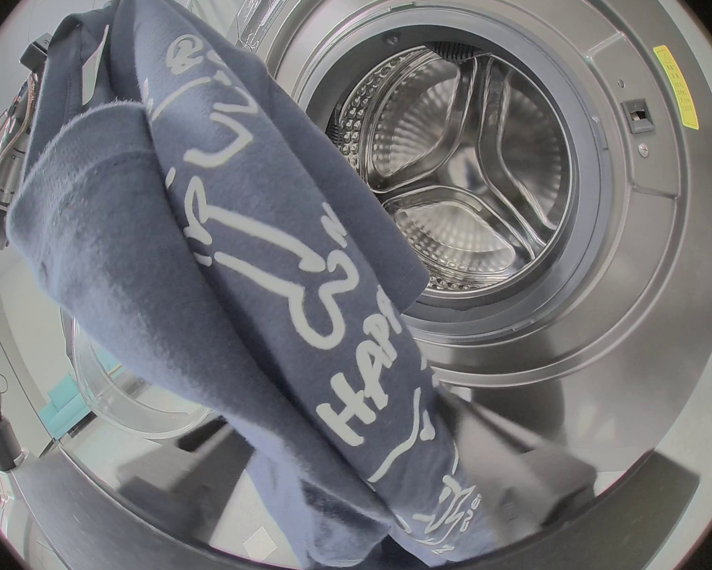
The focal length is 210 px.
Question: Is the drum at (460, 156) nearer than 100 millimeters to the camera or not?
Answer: No

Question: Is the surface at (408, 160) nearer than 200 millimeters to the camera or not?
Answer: No

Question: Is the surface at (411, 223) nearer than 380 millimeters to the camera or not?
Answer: No

